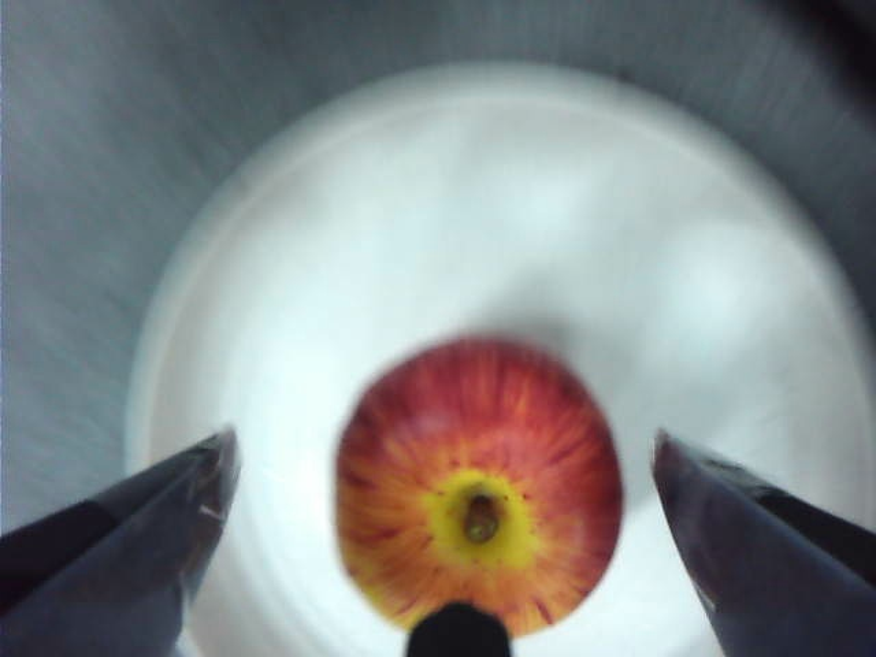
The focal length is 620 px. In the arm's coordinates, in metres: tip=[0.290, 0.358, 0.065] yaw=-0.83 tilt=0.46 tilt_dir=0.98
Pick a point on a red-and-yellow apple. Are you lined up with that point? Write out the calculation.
Red-and-yellow apple: at (478, 478)
Where the gripper would land: (448, 445)
Error right in the picture ≈ 0.007 m
Error up in the picture ≈ -0.005 m
Picture right, in the arm's axes = (cos(yaw), sin(yaw)) = (cos(-0.83), sin(-0.83)) = (0.675, -0.738)
Picture up, in the arm's axes = (-sin(yaw), cos(yaw)) = (0.738, 0.675)
Move = error right * picture right + error up * picture up = 0.007 * (0.675, -0.738) + (-0.005) * (0.738, 0.675) = (0.001, -0.009) m
Target = tip + move = (0.290, 0.358) + (0.001, -0.009) = (0.291, 0.349) m
Length of the move = sqrt(0.001^2 + (-0.009)^2) = 0.009 m
Lined up (within 0.02 m)? 0.009 < 0.02, so yes
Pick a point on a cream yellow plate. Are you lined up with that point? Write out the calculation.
Cream yellow plate: at (273, 273)
Where the gripper would land: (448, 445)
Error right in the picture ≈ -0.063 m
Error up in the picture ≈ 0.047 m
Picture right, in the arm's axes = (cos(yaw), sin(yaw)) = (cos(-0.83), sin(-0.83)) = (0.675, -0.738)
Picture up, in the arm's axes = (-sin(yaw), cos(yaw)) = (0.738, 0.675)
Move = error right * picture right + error up * picture up = -0.063 * (0.675, -0.738) + 0.047 * (0.738, 0.675) = (-0.008, 0.078) m
Target = tip + move = (0.290, 0.358) + (-0.008, 0.078) = (0.282, 0.436) m
Length of the move = sqrt((-0.008)^2 + 0.078^2) = 0.078 m
Lined up (within 0.02 m)? 0.078 >= 0.02, so no
